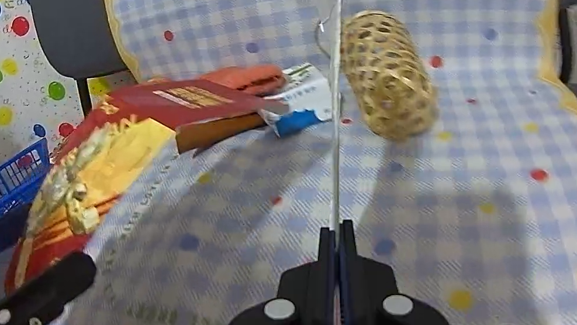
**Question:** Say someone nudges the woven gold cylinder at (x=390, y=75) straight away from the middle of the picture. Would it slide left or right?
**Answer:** right

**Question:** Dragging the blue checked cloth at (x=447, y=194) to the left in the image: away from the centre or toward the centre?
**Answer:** toward the centre

